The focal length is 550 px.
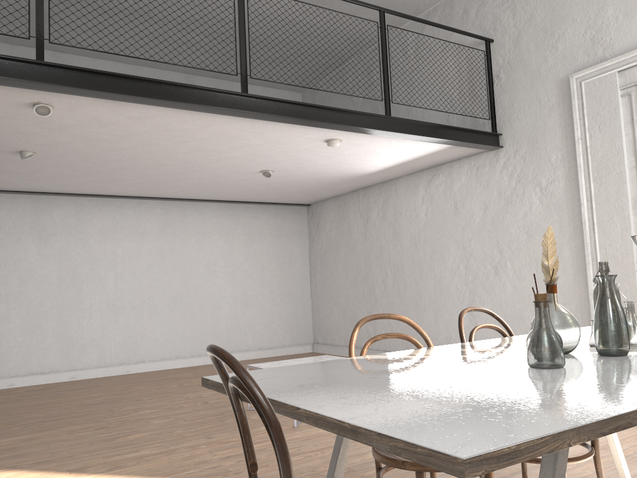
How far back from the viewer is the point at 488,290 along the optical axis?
20.0 ft

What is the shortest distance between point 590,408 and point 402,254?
627 cm

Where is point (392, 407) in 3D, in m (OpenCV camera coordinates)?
(0.16, 0.34, 1.16)

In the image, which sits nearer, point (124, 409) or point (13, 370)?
point (124, 409)

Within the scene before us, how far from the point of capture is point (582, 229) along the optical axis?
5.14 metres

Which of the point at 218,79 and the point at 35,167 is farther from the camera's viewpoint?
the point at 218,79

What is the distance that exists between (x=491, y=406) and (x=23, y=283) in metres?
7.24

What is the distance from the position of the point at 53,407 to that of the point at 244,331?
3477 mm

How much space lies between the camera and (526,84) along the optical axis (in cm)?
566

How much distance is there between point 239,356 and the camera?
850cm

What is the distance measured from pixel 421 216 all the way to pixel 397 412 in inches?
238

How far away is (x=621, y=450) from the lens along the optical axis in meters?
2.53

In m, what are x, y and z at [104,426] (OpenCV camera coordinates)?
(-1.76, 1.50, 4.55)

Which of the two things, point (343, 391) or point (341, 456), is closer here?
point (343, 391)

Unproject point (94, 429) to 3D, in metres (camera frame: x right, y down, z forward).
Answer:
(-1.80, 1.49, 4.43)

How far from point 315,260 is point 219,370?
775cm

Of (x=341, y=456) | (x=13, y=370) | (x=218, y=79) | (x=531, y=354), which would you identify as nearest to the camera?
(x=531, y=354)

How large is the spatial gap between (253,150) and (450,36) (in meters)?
2.88

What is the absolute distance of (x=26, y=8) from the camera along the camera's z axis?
639cm

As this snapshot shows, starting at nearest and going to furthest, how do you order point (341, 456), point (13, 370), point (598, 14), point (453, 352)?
1. point (341, 456)
2. point (453, 352)
3. point (598, 14)
4. point (13, 370)

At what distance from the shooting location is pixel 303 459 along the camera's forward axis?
339 centimetres

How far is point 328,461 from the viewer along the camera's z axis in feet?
10.9

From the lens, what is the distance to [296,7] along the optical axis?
6663 millimetres
